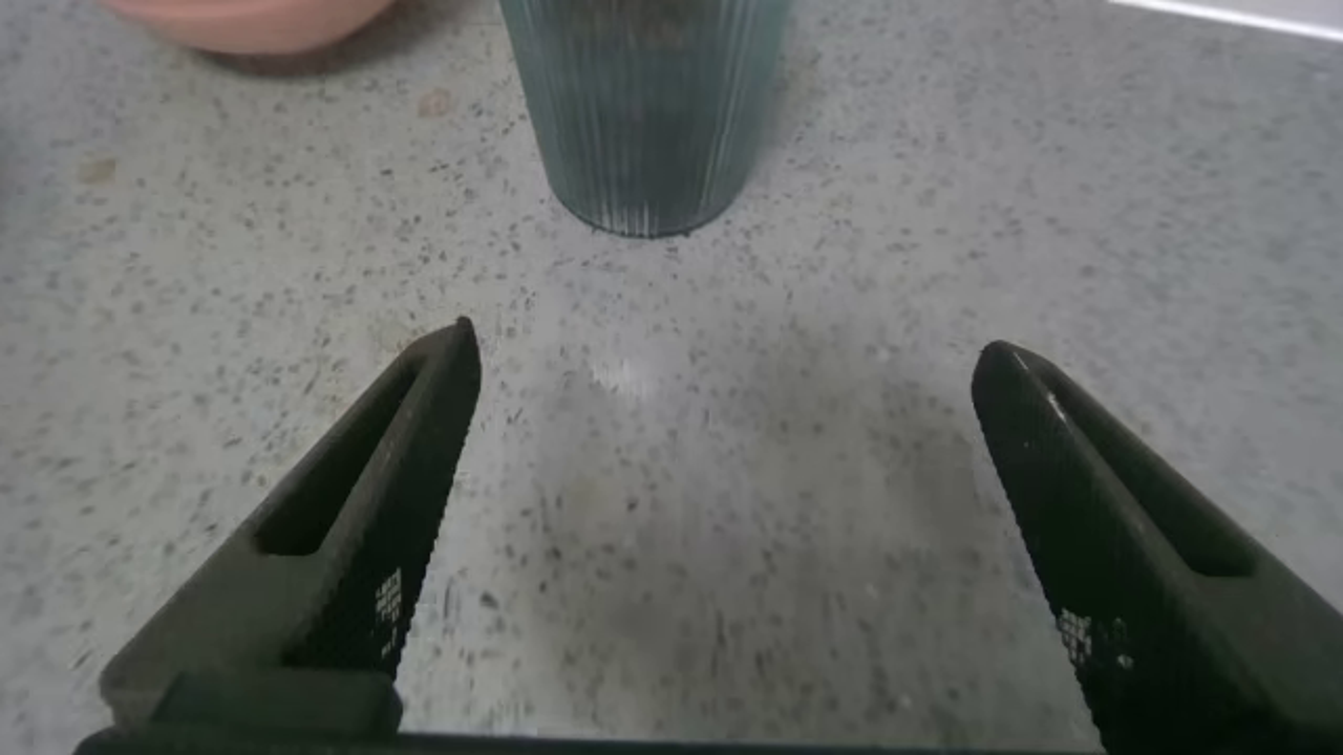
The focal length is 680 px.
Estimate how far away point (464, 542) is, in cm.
17.7
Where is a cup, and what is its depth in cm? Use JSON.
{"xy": [645, 105], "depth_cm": 18.1}
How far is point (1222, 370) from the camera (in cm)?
21.1
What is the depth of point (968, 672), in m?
0.17
